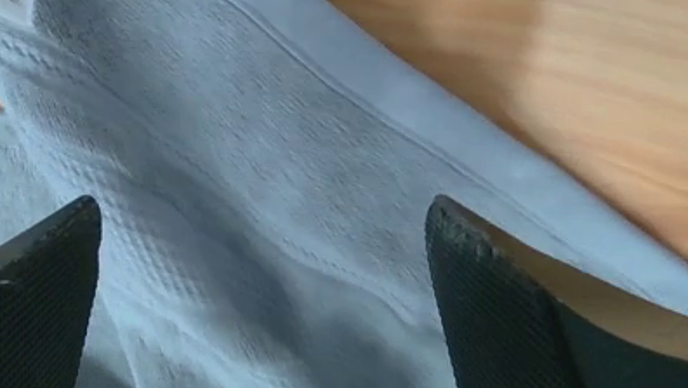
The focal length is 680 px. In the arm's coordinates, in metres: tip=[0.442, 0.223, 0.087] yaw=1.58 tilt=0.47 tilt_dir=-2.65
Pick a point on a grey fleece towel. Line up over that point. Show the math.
Grey fleece towel: pixel (263, 155)
Going straight down, the gripper lands at: (312, 99)
Offset right in the image ≈ -0.015 m
Offset up in the image ≈ -0.021 m
Image right, in the arm's axes = (cos(yaw), sin(yaw)) = (cos(1.58), sin(1.58)) = (-0.009, 1.000)
Image up, in the arm's axes = (-sin(yaw), cos(yaw)) = (-1.000, -0.009)
Move = offset right * image right + offset up * image up = -0.015 * (-0.009, 1.000) + (-0.021) * (-1.000, -0.009) = (0.021, -0.015) m
Goal = tip + move = (0.442, 0.223) + (0.021, -0.015) = (0.463, 0.208) m
Distance to move = sqrt(0.021^2 + (-0.015)^2) = 0.026 m
Lined up before the move (within 0.02 m)? 0.026 >= 0.02, so no
